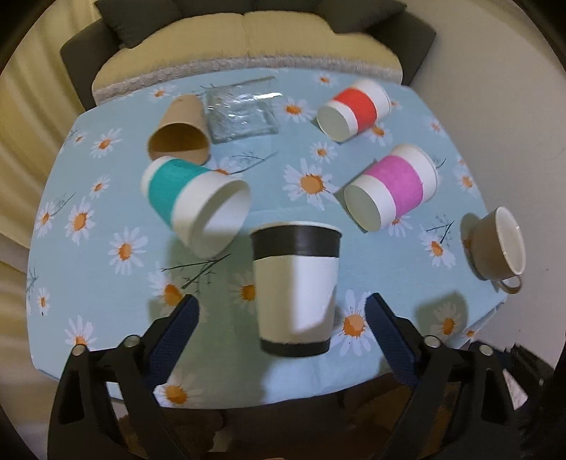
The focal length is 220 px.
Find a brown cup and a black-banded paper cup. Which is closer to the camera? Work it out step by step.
Brown cup: at (181, 136), depth ≈ 20.4 cm
Black-banded paper cup: at (295, 256), depth ≈ 13.8 cm
Depths: 13.8 < 20.4
Closer to the camera: black-banded paper cup
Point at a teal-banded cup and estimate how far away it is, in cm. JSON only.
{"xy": [205, 205], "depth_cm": 14.4}
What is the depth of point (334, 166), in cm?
25.2
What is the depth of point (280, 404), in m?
0.168
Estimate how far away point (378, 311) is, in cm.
9.5
